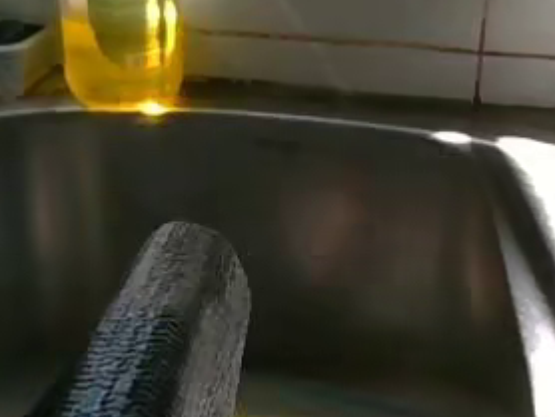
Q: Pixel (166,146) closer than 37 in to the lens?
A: yes
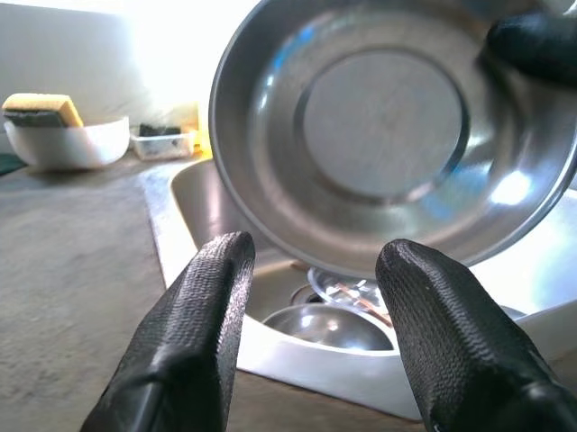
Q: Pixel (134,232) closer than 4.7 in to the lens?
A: no
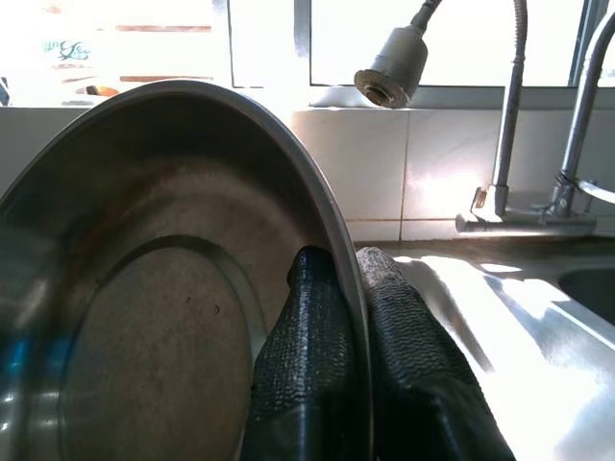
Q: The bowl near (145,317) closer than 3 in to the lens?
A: no
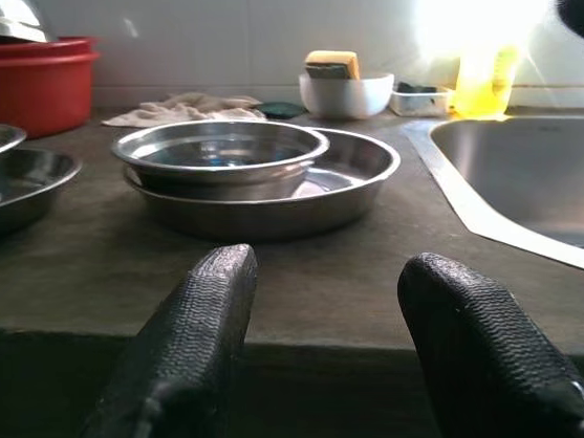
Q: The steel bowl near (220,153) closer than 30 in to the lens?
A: yes
